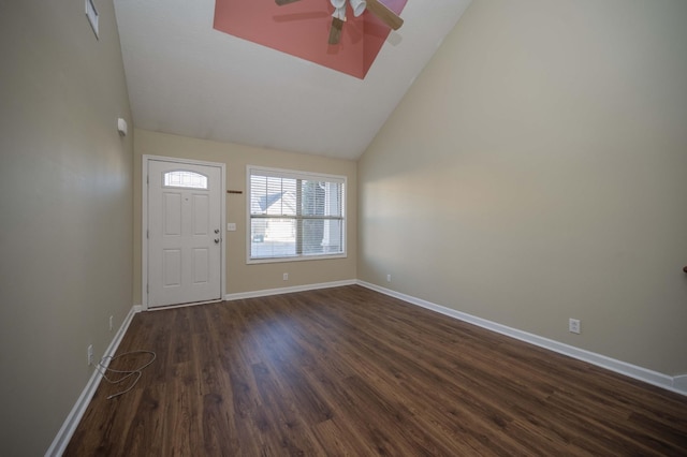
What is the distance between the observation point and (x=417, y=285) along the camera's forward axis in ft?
12.6

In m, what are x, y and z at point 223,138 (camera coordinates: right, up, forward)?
(-1.81, 1.36, 3.93)

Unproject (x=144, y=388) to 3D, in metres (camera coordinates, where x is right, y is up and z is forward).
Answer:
(-1.42, -1.15, 1.86)

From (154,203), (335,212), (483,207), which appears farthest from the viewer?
(335,212)

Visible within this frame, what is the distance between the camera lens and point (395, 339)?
2.69 meters

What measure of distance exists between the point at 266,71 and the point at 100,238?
254 cm

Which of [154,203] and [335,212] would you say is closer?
[154,203]

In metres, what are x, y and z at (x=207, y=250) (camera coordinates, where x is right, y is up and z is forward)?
(-2.03, -0.33, 3.89)

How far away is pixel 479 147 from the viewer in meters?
3.04

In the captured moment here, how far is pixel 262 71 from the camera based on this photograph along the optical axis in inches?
126

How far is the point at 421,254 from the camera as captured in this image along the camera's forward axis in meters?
3.78

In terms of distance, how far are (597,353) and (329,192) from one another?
4139mm

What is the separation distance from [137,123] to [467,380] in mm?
4667

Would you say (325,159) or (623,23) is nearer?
(623,23)

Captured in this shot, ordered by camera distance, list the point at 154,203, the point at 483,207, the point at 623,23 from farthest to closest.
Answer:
1. the point at 154,203
2. the point at 483,207
3. the point at 623,23

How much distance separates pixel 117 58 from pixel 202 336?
2.88 metres

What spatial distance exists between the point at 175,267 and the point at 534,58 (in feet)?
16.2

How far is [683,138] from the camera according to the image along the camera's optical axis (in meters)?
1.82

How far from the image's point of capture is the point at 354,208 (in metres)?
5.21

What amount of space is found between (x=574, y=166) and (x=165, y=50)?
165 inches

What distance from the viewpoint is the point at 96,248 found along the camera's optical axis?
1.89 meters

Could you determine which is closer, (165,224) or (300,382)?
(300,382)

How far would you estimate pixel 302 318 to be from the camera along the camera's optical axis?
329 cm
